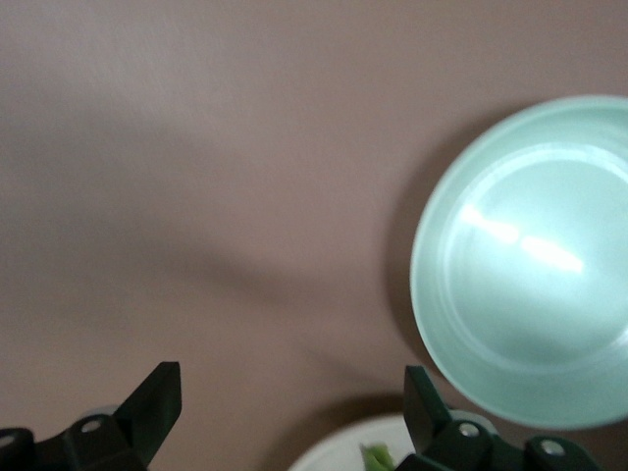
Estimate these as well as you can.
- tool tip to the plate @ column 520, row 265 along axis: 3.1 in.
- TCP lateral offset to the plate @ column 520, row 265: Right: 5.5 in.
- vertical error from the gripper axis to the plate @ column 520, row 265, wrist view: Up: 1.5 in.
